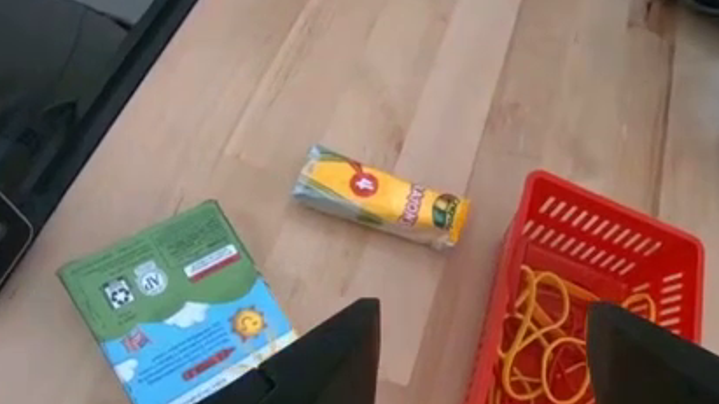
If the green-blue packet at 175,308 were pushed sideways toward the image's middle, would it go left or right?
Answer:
right
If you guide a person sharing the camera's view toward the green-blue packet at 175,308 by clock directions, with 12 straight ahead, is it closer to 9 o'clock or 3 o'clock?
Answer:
9 o'clock
